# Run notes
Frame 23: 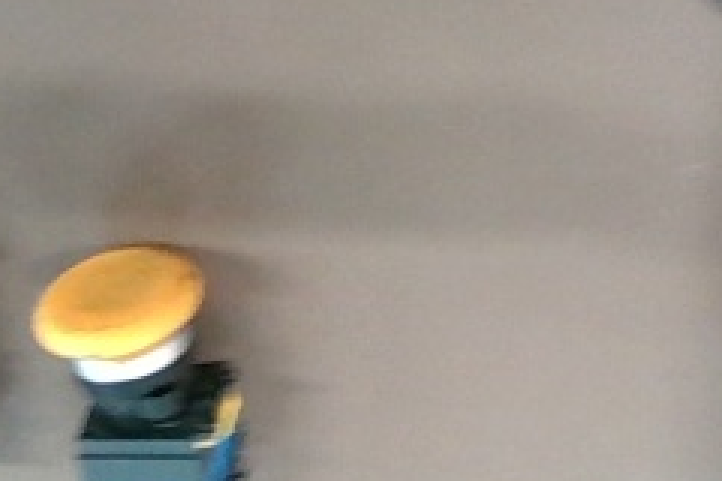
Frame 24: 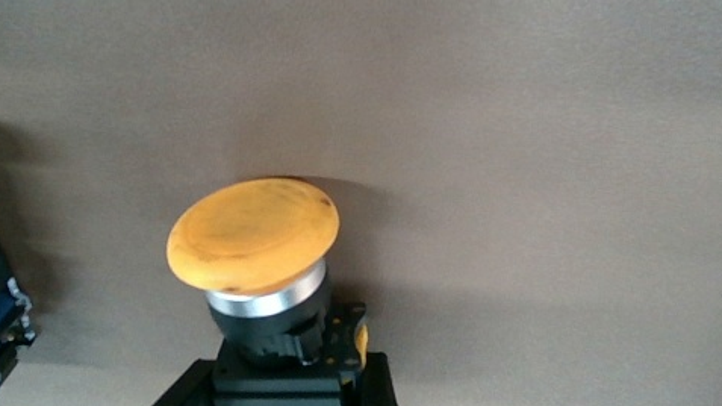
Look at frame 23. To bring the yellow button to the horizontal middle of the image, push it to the right.
